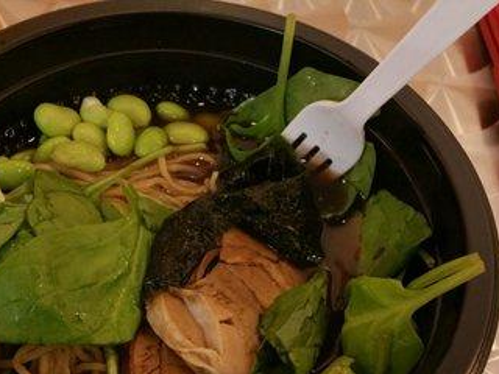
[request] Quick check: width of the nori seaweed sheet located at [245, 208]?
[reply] Roughly 0.040 m
